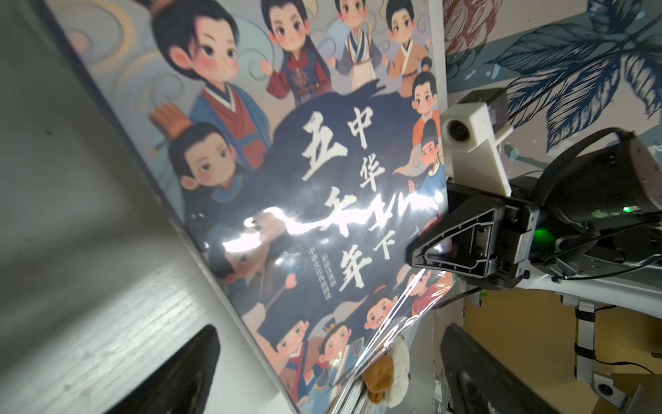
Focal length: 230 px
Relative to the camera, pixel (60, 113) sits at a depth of 92 millimetres.
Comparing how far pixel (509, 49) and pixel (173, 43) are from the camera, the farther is pixel (509, 49).
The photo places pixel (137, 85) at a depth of 75 millimetres.
